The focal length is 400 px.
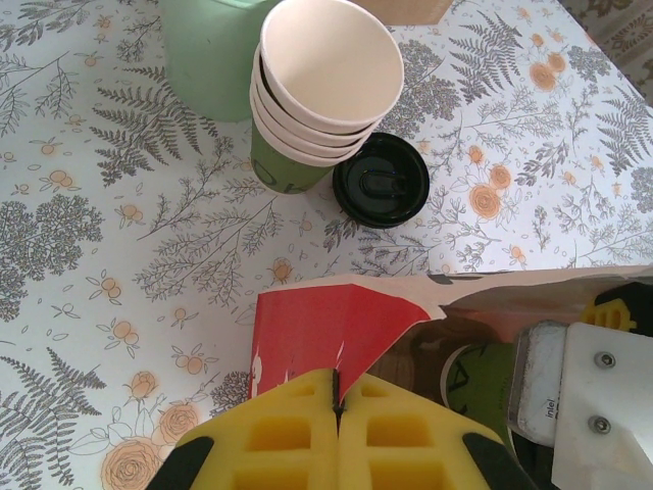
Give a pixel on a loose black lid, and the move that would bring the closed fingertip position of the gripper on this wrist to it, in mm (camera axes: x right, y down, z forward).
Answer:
(382,179), offset (49, -99, 291)

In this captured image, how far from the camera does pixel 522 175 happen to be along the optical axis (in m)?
0.47

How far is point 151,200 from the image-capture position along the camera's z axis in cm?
33.3

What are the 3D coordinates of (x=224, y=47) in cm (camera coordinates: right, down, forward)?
(-7.4, -13.9, 27.8)

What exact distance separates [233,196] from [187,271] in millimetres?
77

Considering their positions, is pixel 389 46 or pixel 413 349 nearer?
pixel 389 46

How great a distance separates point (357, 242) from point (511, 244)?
7.17 inches

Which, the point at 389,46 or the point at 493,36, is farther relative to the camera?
the point at 493,36

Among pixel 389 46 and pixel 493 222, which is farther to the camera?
pixel 493 222

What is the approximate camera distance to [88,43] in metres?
0.35

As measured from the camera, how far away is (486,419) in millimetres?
239

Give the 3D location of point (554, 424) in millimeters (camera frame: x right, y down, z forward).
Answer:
(72, 57, 126)

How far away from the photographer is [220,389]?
315 millimetres

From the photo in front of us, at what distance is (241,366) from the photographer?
323mm

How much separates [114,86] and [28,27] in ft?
0.27

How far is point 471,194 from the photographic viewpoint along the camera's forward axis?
0.44 metres

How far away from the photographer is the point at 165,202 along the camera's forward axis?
33.6cm

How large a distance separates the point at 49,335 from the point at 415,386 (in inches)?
11.04
